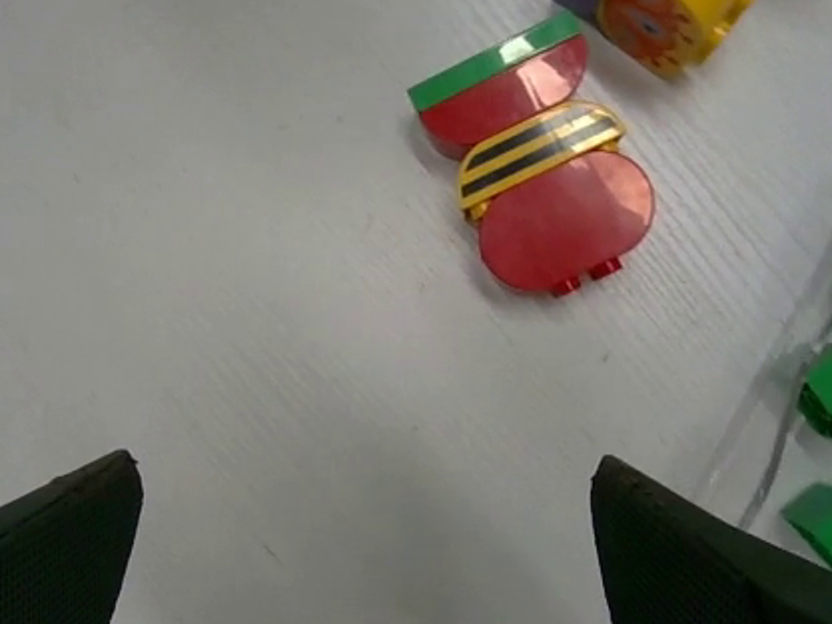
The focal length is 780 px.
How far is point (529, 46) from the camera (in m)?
0.273
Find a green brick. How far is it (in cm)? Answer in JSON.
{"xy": [561, 26], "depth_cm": 27.2}
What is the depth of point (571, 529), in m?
0.315
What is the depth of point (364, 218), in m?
0.316
